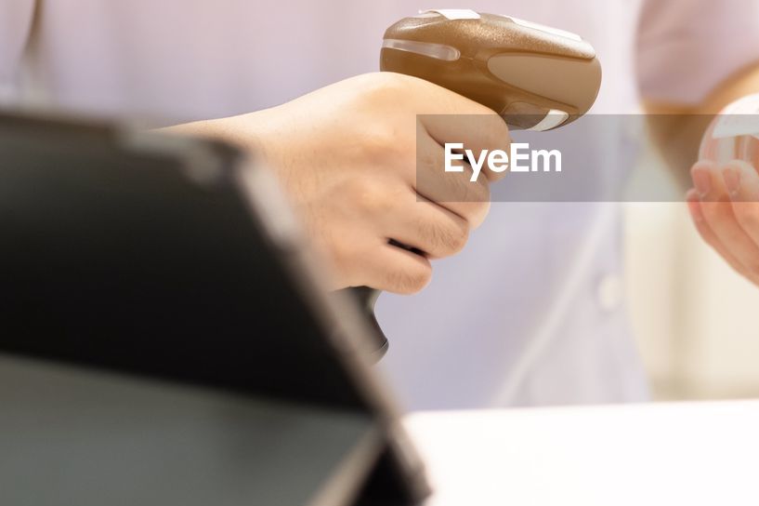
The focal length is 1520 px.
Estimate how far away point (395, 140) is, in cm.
66.2
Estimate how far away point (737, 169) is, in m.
0.787
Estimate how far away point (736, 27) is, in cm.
98.2
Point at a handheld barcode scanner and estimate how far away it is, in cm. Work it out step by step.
Position in the image: (492, 75)
Edge pixels: (349, 287), (544, 25)
Size in pixels = √((544 - 349)² + (287 - 25)²) = 327 px
Actual size ≈ 14.0 cm
Depth = focal length · actual size / size in pixels = 1520 · 14.0 / 327 = 65.1 cm
